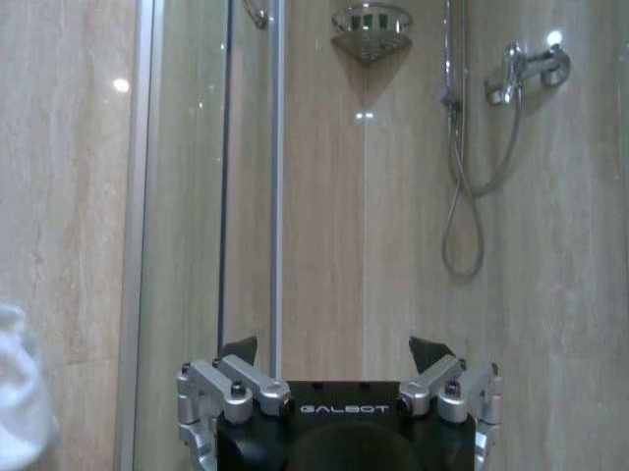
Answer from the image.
- From the camera, how far is the spot at pixel <561, 180>?
- 85.3 cm
- What is the Euclidean distance between the spot at pixel <547, 374> and the spot at pixel <167, 157>?
- 104.2 cm
- How far is the spot at pixel <123, 445> from me, looking through this camera?
- 64.5 cm
- what is distance of the spot at pixel <547, 374> to the camera
- 83.7 cm
- Is the separation between the spot at pixel <400, 274> and the camera under 51 cm? Write 1 for yes and 0 for no.
- 0
- Is the spot at pixel <451, 45> less than 40 cm away from where the picture was taken? Write 1 for yes and 0 for no.
- 0
- Give an estimate of the distance between the spot at pixel <451, 45> and the spot at pixel <123, 445>.
- 123.2 cm
